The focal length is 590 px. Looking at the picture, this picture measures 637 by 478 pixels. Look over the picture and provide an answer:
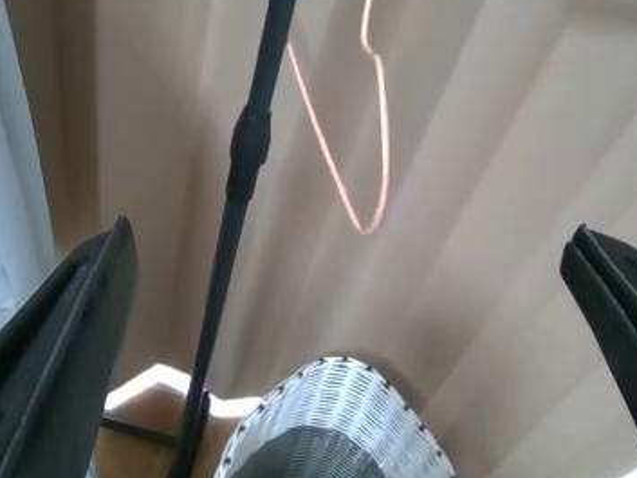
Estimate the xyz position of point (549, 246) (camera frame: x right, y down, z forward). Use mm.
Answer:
(317, 10, 799)

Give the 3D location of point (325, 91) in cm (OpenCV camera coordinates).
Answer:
(0.9, -17.3, 69.4)

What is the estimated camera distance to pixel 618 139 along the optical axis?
0.68 meters

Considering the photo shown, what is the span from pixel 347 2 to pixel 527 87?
0.711ft

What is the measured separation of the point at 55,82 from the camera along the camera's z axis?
0.75m

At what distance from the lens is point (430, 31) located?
2.030ft

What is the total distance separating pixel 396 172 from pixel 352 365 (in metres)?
0.31

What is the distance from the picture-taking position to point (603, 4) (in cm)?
58.0

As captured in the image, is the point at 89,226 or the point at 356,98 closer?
the point at 356,98

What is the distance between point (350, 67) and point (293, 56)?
67 mm

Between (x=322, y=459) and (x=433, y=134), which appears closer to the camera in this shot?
(x=433, y=134)

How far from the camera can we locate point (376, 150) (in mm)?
735

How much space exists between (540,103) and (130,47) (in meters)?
0.48

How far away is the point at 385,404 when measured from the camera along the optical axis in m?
0.88

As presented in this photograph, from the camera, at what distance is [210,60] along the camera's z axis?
699 mm

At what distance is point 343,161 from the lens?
758mm

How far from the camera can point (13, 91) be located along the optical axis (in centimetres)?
36.4

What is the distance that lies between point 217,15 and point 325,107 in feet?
0.52

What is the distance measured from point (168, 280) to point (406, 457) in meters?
0.50

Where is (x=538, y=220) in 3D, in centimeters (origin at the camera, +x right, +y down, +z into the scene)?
(29.2, -2.3, 77.6)

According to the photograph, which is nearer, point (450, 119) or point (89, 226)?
point (450, 119)
